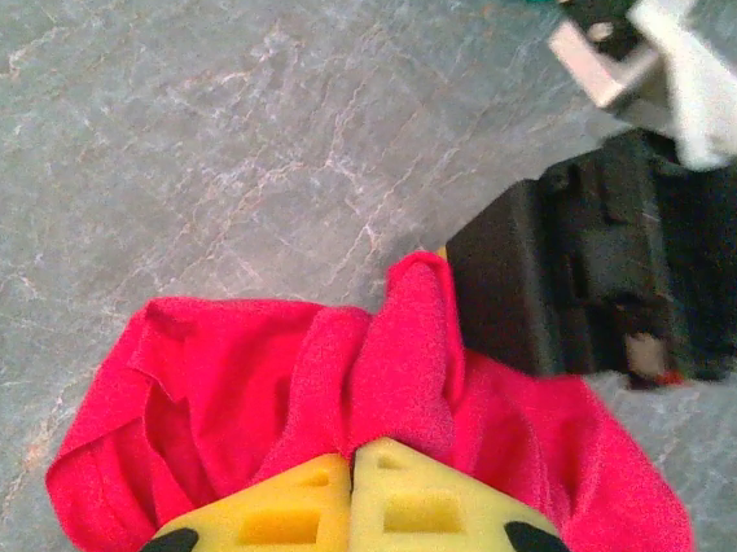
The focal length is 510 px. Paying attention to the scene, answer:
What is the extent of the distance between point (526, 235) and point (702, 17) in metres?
0.34

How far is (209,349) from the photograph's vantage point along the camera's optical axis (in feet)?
0.78

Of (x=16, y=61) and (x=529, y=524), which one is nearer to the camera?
(x=529, y=524)

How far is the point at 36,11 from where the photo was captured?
278 millimetres

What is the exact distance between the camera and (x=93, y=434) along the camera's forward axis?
22.2 cm

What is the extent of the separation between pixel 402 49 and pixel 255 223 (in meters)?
0.14

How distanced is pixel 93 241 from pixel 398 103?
0.19m

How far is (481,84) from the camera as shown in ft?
1.05

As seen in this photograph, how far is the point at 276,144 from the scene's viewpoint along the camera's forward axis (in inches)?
11.27

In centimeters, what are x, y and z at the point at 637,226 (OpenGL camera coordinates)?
(6.4, 1.2, -12.4)

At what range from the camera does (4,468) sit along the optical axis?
224mm

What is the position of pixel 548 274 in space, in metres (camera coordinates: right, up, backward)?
(0.052, 0.001, -0.150)

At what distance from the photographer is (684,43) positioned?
0.473ft

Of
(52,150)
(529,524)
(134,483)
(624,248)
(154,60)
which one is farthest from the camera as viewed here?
(154,60)

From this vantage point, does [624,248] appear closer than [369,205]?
Yes

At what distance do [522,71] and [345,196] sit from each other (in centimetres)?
14.8

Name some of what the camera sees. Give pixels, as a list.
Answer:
- t-shirt [391, 355]

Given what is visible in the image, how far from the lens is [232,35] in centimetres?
29.7
